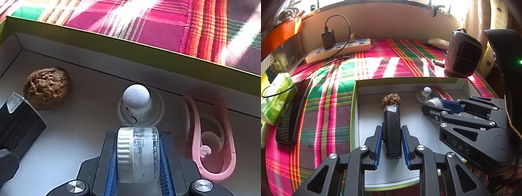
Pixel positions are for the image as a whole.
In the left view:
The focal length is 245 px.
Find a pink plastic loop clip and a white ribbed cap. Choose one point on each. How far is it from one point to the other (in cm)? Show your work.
Pink plastic loop clip: at (212, 145), depth ≈ 11.6 cm
White ribbed cap: at (137, 155), depth ≈ 10.1 cm
Gap across the image ≈ 3.8 cm
Depth gap = 11.6 − 10.1 = 1.5 cm
Distance = √(gap across the image² + depth gap²) = √(3.8² + 1.5²) = 4.1 cm
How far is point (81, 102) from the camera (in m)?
0.149
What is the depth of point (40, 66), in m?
0.169
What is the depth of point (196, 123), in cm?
11.9
